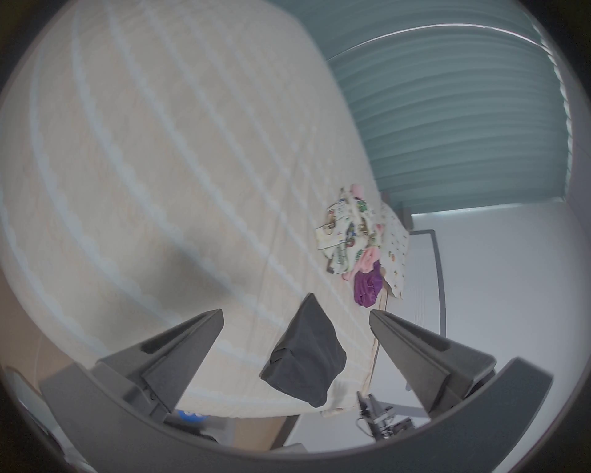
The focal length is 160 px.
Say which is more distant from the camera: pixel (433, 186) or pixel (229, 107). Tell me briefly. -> Looks like pixel (433, 186).
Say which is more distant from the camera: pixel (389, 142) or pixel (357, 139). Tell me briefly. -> Looks like pixel (389, 142).
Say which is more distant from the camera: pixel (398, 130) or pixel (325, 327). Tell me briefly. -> Looks like pixel (398, 130).
